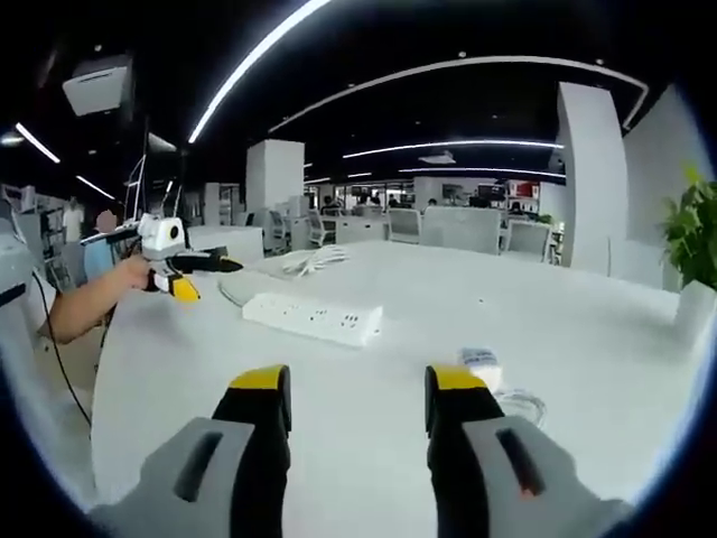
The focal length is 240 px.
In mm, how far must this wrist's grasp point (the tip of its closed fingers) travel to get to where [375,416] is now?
84

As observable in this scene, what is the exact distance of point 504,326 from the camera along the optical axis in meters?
0.306

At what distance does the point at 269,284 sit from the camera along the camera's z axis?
0.526m

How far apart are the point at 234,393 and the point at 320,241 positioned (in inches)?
132.45

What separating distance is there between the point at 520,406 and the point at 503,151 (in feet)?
16.501

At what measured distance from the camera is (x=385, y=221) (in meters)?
2.759

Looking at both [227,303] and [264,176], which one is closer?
[227,303]

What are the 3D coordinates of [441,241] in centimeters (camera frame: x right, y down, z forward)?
(48.5, -14.5, 129.8)

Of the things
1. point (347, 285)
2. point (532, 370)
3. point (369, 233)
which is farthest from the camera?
point (369, 233)

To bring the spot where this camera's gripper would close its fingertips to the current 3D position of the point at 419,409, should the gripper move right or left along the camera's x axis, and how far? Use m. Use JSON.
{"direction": "right", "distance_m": 0.043}

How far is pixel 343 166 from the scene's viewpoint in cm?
484.0

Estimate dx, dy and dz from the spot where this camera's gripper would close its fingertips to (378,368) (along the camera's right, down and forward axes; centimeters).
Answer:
(1.1, 5.5, 11.2)

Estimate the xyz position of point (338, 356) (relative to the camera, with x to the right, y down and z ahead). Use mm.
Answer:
(-22, 105, 261)

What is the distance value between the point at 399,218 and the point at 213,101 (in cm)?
303.8

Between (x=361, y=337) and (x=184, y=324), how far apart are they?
0.294 meters

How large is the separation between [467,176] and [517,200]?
3.707 feet

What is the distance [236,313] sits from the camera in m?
0.368

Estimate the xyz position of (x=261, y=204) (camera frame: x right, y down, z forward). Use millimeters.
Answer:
(-1852, -1201, 4195)

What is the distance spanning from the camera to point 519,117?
97.14 inches

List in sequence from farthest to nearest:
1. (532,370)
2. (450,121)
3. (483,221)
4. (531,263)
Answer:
1. (450,121)
2. (483,221)
3. (531,263)
4. (532,370)

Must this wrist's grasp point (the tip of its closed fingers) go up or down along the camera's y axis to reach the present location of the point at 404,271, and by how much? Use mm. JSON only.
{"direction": "up", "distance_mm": 42}

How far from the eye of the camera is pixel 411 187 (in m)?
4.480

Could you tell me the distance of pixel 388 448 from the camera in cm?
13.6

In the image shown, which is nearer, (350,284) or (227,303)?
(227,303)

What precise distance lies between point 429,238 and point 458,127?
337.9cm

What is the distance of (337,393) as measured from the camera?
20.0cm
